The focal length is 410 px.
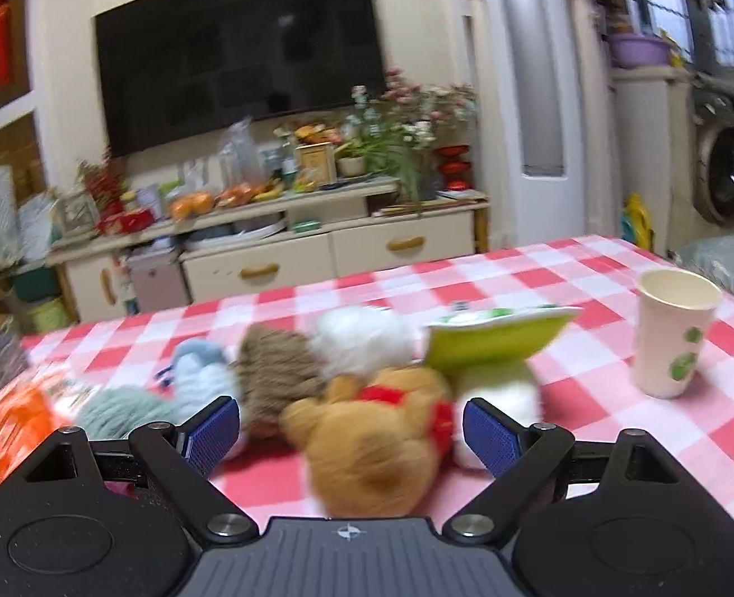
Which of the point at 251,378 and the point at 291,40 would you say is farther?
the point at 291,40

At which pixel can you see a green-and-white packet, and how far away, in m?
(494, 334), 0.231 m

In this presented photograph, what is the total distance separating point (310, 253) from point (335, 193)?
20.8 centimetres

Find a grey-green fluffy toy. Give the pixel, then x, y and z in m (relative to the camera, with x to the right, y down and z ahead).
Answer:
(118,410), at (-0.162, 0.072, 0.234)

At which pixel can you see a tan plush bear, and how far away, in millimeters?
(370,442), 179 millimeters

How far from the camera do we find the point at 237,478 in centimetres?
24.0

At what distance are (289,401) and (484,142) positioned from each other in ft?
4.304

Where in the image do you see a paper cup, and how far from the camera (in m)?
[670, 334], 0.224 m

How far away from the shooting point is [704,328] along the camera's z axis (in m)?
0.210

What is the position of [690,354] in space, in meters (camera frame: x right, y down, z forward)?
(0.217, 0.036, 0.219)

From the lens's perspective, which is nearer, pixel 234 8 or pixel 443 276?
pixel 443 276

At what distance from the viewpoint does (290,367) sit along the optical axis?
258mm

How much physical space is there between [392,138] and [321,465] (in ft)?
4.433

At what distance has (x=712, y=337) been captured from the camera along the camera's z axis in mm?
295

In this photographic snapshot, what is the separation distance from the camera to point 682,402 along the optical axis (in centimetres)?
23.4

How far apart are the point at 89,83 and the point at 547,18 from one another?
167.4 cm

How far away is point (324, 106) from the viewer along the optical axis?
4.582 feet

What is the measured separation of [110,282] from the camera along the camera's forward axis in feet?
4.224

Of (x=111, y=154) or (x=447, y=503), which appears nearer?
(x=447, y=503)

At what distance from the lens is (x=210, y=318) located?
1.581 feet

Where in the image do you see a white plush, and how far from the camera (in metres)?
(365,334), 0.250 metres

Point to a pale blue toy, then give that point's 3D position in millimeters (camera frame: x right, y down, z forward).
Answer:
(197, 369), at (-115, 48, 267)

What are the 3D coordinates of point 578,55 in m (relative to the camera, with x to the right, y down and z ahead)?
(0.671, -0.768, 1.047)
